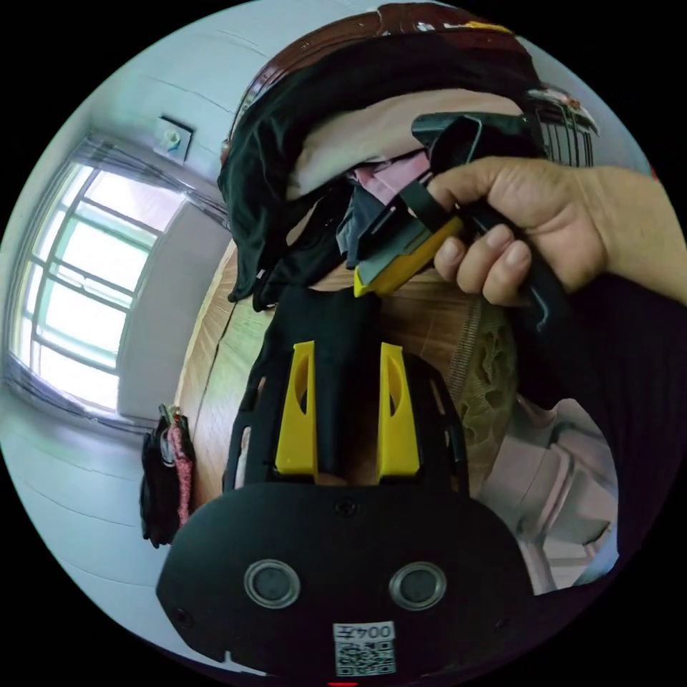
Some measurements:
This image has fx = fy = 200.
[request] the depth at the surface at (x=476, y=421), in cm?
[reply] The estimated depth of the surface at (x=476, y=421) from the camera is 17.0 centimeters.
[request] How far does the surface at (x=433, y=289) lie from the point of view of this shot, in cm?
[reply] Along the camera's viewing axis, the surface at (x=433, y=289) is 21.2 centimeters out.
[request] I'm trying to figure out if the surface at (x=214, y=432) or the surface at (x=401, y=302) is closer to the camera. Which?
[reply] From the camera's viewpoint, the closer of the surface at (x=214, y=432) and the surface at (x=401, y=302) is the surface at (x=401, y=302).
